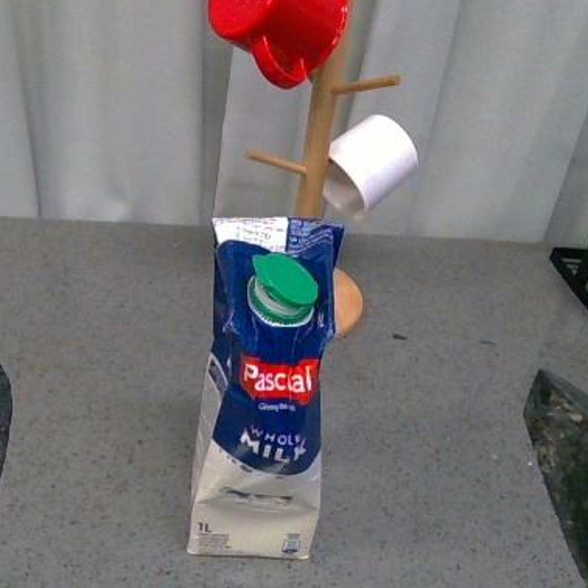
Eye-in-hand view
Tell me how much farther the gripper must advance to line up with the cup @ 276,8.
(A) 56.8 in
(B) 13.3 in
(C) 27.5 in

B

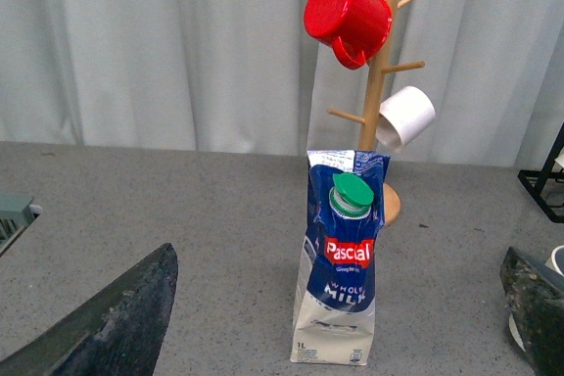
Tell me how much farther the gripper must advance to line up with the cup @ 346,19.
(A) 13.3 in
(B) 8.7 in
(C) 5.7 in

A

